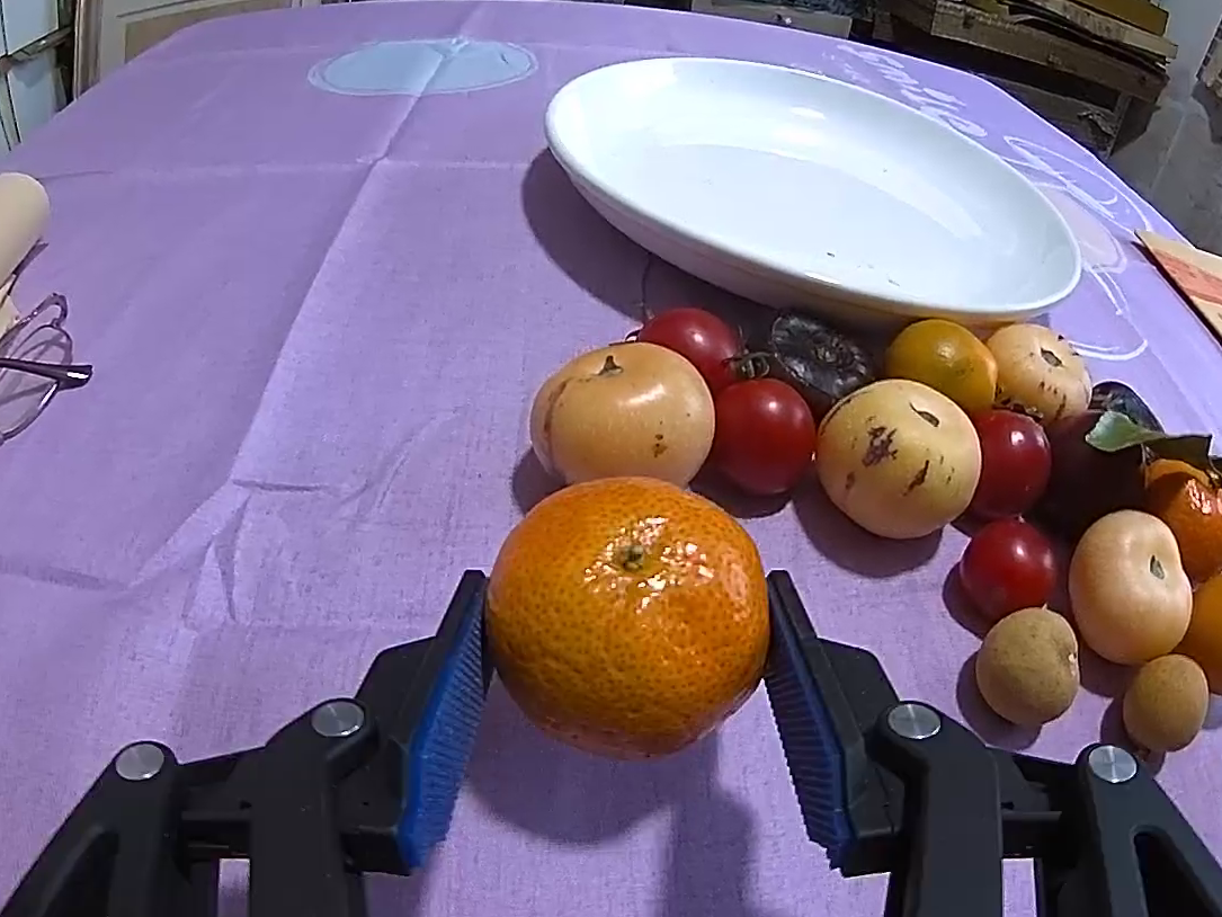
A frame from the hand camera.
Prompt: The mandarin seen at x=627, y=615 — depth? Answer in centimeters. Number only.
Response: 9.4

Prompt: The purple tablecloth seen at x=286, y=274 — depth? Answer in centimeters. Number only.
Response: 23.6

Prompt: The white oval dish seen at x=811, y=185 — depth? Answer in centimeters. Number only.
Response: 33.0

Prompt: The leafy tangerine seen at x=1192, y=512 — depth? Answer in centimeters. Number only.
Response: 15.9

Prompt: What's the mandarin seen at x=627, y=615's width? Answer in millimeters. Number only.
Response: 43

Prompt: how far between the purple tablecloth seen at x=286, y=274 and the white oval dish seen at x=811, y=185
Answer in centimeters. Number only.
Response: 24.9

